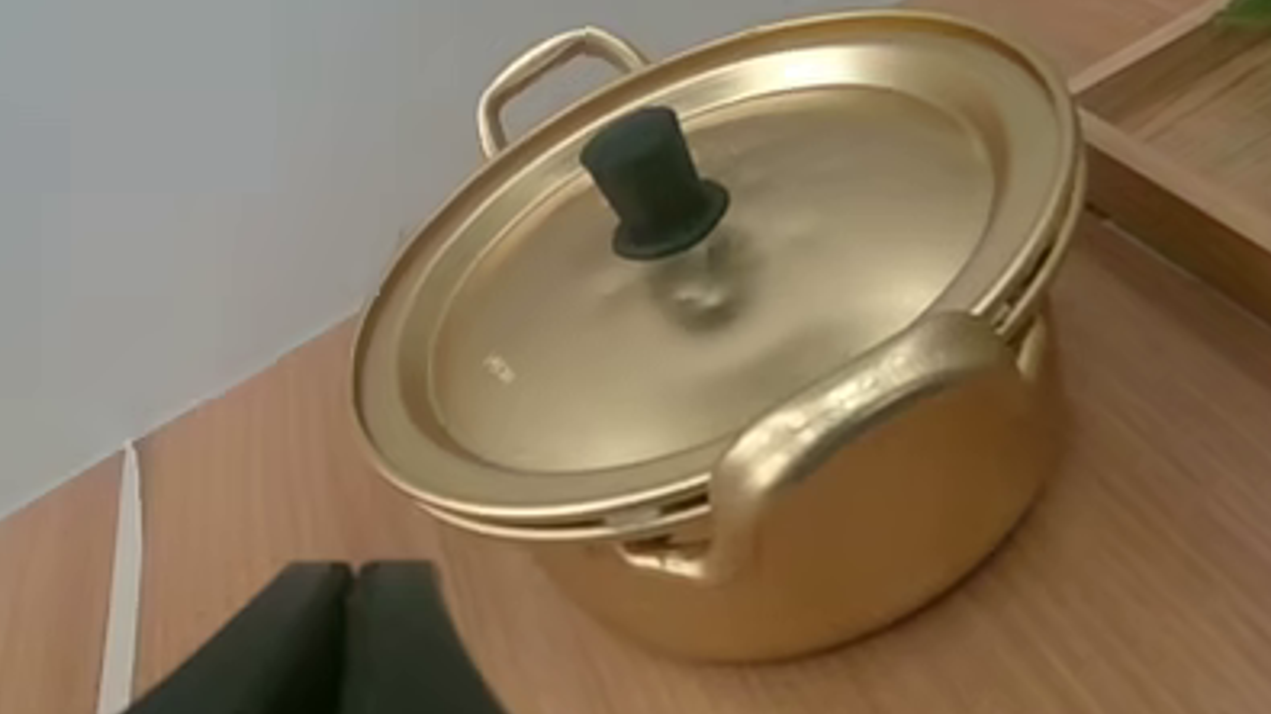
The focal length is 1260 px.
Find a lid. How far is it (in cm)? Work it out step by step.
Position in the image: (757, 204)
Edge pixels: (368, 438), (1057, 77)
Span in pixels = √((1057 - 368)² + (438 - 77)²) = 778 px
Physical span ≈ 16.4 cm
Depth = focal length × physical span / span in pixels = 1260 × 16.4 / 778 = 26.6 cm
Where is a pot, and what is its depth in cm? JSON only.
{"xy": [715, 348], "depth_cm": 24.6}
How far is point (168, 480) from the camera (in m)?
0.475
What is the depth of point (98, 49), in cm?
43.9
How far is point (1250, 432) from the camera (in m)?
0.260
